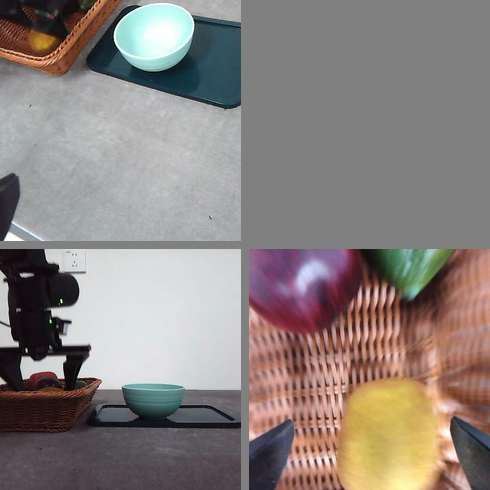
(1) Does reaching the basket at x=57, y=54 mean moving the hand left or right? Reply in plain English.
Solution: Should be left.
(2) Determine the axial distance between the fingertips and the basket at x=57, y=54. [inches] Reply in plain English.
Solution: About 14.8 in along the axis.
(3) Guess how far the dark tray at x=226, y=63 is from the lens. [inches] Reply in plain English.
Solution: It's roughly 19.1 in from the lens.
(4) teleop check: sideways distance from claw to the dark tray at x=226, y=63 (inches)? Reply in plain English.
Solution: 5.2 in to the right to line up with the dark tray at x=226, y=63.
